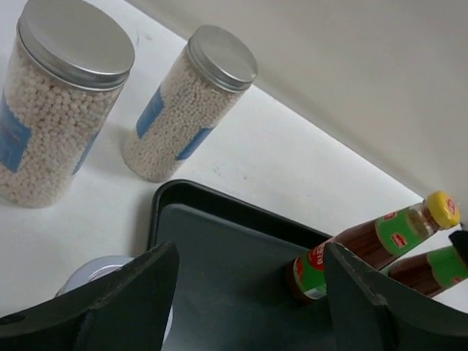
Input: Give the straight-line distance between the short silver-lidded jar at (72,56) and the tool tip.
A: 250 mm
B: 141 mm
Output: B
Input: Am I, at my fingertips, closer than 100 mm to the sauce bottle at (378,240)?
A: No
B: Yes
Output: A
